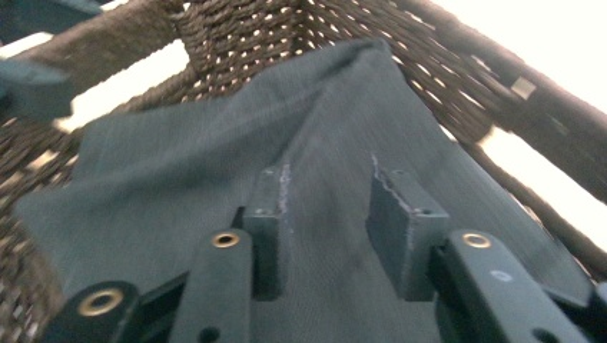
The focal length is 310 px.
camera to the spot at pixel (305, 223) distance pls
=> 0.195 m
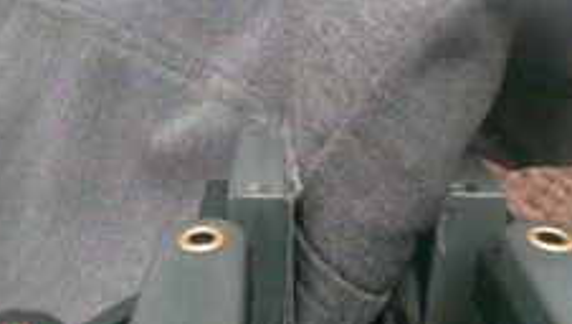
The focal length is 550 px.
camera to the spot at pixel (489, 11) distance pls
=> 0.072 m
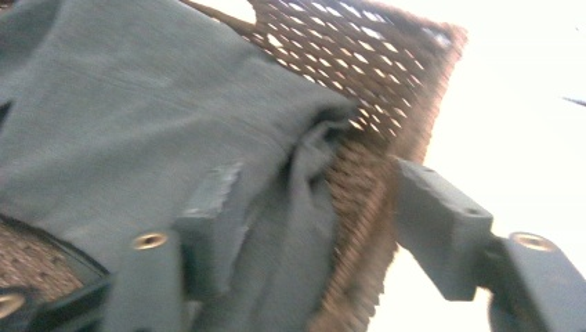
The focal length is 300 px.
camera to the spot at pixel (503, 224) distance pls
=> 0.237 m
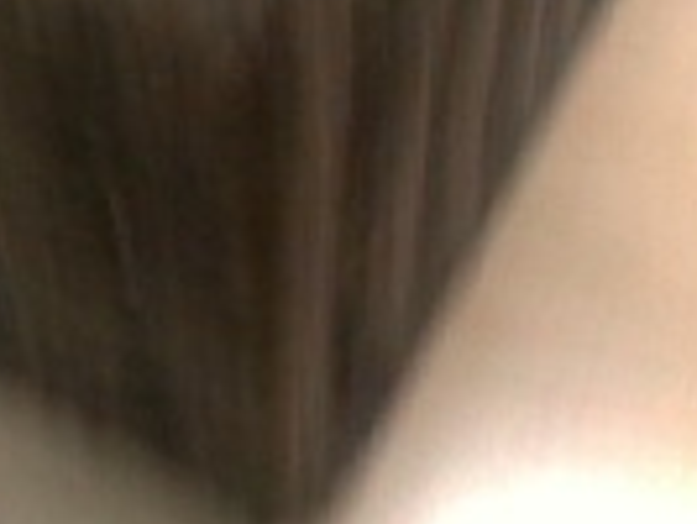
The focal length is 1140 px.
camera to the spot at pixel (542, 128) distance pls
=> 0.227 m
